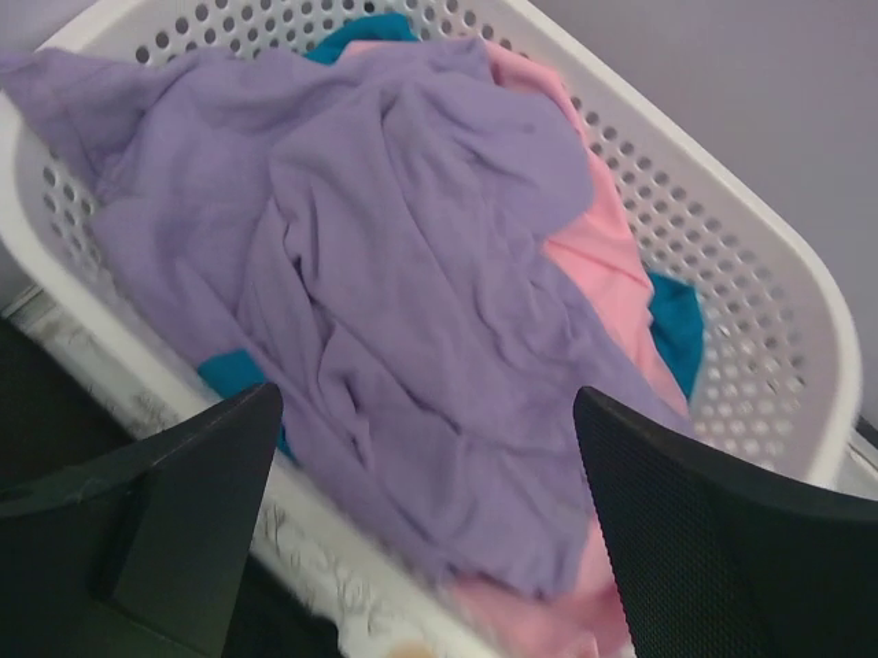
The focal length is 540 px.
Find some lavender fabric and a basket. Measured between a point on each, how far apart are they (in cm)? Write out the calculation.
Lavender fabric: pixel (339, 222), depth ~ 23.4 cm
Basket: pixel (775, 400), depth ~ 25.7 cm
Difference across the image ~ 22.2 cm
Depth difference = 25.7 - 23.4 = 2.3 cm
Distance = sqrt(difference across the image**2 + depth difference**2) = sqrt(22.2**2 + 2.3**2) = 22.3 cm
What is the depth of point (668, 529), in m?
0.091
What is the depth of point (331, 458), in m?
0.208
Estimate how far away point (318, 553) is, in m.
0.259
